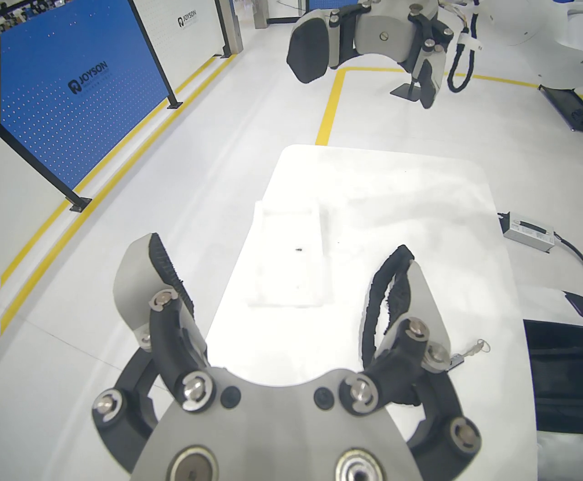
Measured from the camera, the surface at (274, 105) is 214 cm away.
The 3D distance between the white panel @ (189, 17) and the surface at (226, 235) comes to 269 cm.
Comparing the surface at (226, 235) with the white panel @ (189, 17), the object at greater depth is the white panel @ (189, 17).
Looking through the camera, the blue panel @ (86, 85) is about 153 cm away.
distance from the blue panel @ (86, 85) to the surface at (274, 105) is roughly 157 cm
When the surface at (391, 451) and the surface at (202, 115) are compared by camera distance, the farther is the surface at (202, 115).
By my estimate, the surface at (129, 148) is 204 cm from the camera.
